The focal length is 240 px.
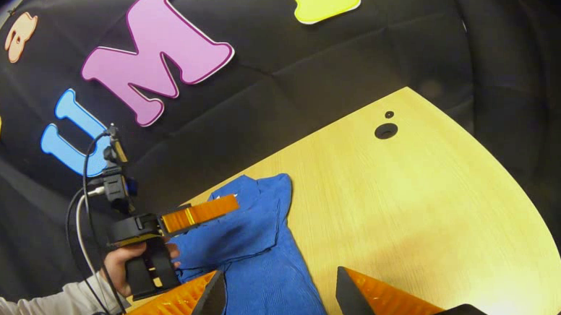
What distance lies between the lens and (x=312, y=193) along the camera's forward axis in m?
0.490

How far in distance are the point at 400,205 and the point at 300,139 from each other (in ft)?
1.312

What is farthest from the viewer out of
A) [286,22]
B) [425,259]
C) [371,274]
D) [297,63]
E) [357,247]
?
[297,63]

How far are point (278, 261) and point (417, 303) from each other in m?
0.343

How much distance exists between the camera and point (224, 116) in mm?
604

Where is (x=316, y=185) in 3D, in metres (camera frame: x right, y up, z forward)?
(0.080, -0.069, 0.506)

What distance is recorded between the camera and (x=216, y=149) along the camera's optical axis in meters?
0.685

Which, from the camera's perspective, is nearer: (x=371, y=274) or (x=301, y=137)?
(x=371, y=274)

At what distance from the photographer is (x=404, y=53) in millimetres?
496

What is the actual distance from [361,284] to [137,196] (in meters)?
0.936

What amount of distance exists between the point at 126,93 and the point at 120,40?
0.176 m

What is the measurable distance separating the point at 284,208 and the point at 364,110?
380 millimetres

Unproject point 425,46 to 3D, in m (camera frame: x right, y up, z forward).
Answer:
(0.396, 0.358, 0.475)

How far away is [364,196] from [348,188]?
46 millimetres

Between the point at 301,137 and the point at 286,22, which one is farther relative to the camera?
the point at 301,137

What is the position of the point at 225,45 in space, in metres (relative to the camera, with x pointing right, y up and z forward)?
(-0.122, 0.292, 0.462)

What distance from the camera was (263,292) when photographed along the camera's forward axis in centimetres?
34.0

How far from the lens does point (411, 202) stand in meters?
0.334

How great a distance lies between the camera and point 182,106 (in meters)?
0.565

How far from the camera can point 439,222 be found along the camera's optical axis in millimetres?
277

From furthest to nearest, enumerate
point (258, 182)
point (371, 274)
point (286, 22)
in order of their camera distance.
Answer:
1. point (258, 182)
2. point (286, 22)
3. point (371, 274)

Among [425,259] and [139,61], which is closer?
[425,259]

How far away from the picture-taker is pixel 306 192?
1.649 ft
